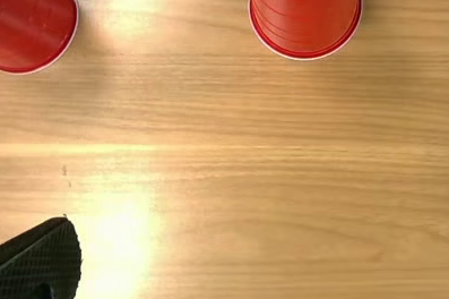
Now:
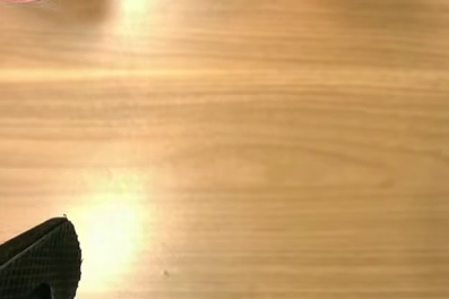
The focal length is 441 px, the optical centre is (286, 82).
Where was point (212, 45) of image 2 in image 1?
[207, 120]
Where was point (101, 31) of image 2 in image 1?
[99, 104]
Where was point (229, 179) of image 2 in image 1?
[226, 253]
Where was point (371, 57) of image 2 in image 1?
[363, 132]
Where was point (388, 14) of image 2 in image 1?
[380, 87]
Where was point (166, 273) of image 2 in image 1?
out of view
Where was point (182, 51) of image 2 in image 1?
[178, 125]
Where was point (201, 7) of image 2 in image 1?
[196, 80]
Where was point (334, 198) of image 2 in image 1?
[326, 273]
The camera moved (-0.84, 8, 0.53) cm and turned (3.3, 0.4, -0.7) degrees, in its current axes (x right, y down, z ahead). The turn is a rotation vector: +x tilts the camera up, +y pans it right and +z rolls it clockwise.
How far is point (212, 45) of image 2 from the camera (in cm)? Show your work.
Same point in image 1: (207, 120)
Lens distortion: small
Without the rotation = (207, 120) rotated by (-3.3, -0.4, 0.7) degrees = (203, 145)
Parallax in y = 145 - 45 = 100 px
Pixels from centre = 145 - 82 = 63 px
Depth = (focal length × move down - pixels from centre × move ahead) / parallax = (441 × 8 - 63 × 0.53) / 100 = (3528 - 33.39) / 100 = 3494.61 / 100 = 34.9 cm
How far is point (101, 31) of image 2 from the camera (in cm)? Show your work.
Same point in image 1: (99, 104)
Lens distortion: small
Without the rotation = (99, 104) rotated by (-3.3, -0.4, 0.7) degrees = (94, 127)
Parallax in y = 127 - 31 = 96 px
Pixels from centre = 127 - 82 = 45 px
Depth = (focal length × move down - pixels from centre × move ahead) / parallax = (441 × 8 - 45 × 0.53) / 96 = (3528 - 23.85) / 96 = 3504.15 / 96 = 36.5 cm
